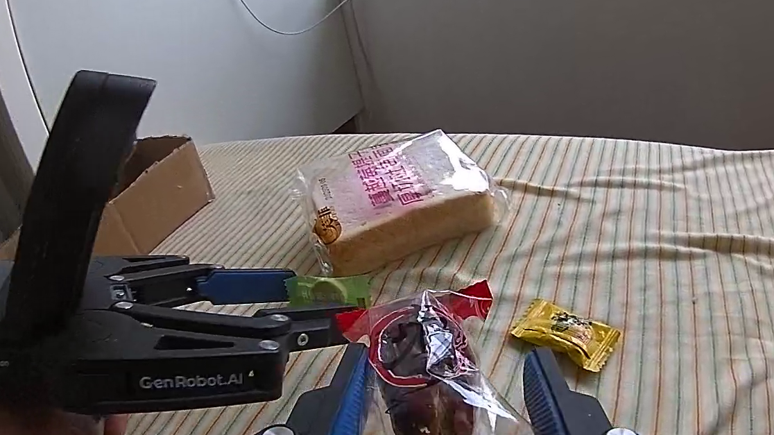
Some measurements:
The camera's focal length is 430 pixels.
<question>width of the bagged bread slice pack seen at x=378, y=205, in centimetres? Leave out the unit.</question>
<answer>11.0</answer>
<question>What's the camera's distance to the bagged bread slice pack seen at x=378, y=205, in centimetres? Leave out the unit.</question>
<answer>23.9</answer>
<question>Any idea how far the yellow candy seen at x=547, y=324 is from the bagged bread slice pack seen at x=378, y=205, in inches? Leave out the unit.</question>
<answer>4.5</answer>
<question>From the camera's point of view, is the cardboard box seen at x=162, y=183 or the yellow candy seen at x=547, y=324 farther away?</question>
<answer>cardboard box</answer>
